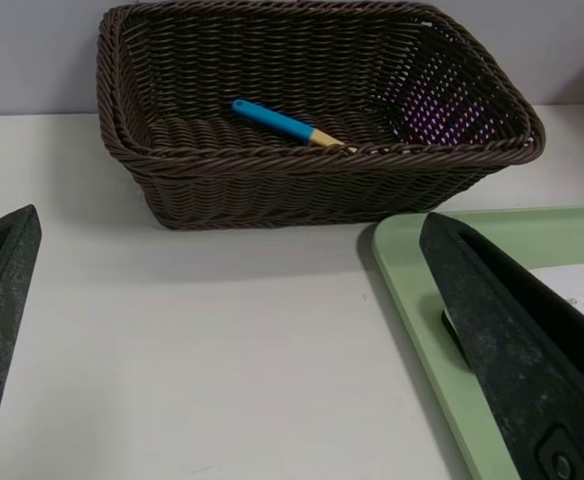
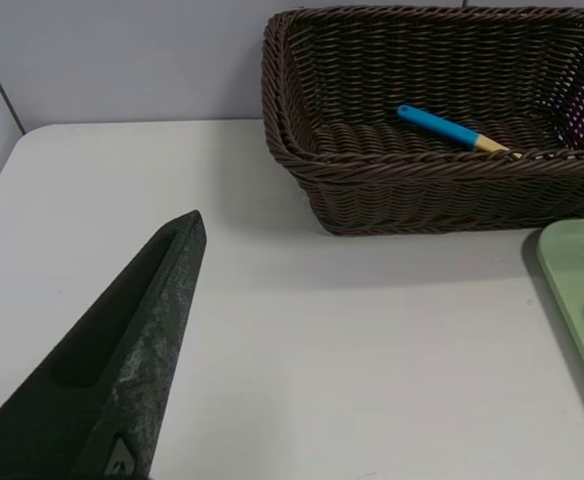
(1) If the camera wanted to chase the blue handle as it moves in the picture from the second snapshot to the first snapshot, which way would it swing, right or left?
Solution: left
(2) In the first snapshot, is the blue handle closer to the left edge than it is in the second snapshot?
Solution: yes
